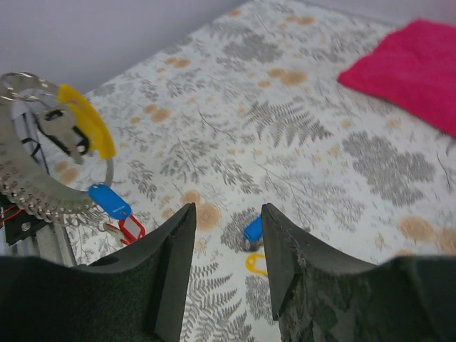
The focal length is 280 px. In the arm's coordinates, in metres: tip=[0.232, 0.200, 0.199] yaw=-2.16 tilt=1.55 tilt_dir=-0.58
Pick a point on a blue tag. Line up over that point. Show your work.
Blue tag: at (103, 196)
Spot straight below the gripper: (275, 302)
Error right in the image ≈ -0.130 m
Error up in the image ≈ 0.062 m
Image right, in the arm's axes = (cos(yaw), sin(yaw)) = (cos(-2.16), sin(-2.16)) = (-0.556, -0.831)
Image up, in the arm's axes = (-sin(yaw), cos(yaw)) = (0.831, -0.556)
Move = error right · image right + error up · image up = -0.130 · (-0.556, -0.831) + 0.062 · (0.831, -0.556) = (0.124, 0.074) m
Goal = tip + move = (0.232, 0.200) + (0.124, 0.074) = (0.356, 0.274) m
Distance to move = √(0.124² + 0.074²) = 0.144 m
Lined up already (within 0.02 m)? 0.144 ≥ 0.02, so no
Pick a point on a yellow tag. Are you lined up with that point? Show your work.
Yellow tag: at (89, 122)
Spot straight below the gripper: (275, 302)
Error right in the image ≈ -0.127 m
Error up in the image ≈ 0.106 m
Image right, in the arm's axes = (cos(yaw), sin(yaw)) = (cos(-2.16), sin(-2.16)) = (-0.556, -0.831)
Image up, in the arm's axes = (-sin(yaw), cos(yaw)) = (0.831, -0.556)
Move = error right · image right + error up · image up = -0.127 · (-0.556, -0.831) + 0.106 · (0.831, -0.556) = (0.159, 0.047) m
Goal = tip + move = (0.232, 0.200) + (0.159, 0.047) = (0.391, 0.247) m
Distance to move = √(0.159² + 0.047²) = 0.166 m
Lined up (within 0.02 m)? 0.166 ≥ 0.02, so no
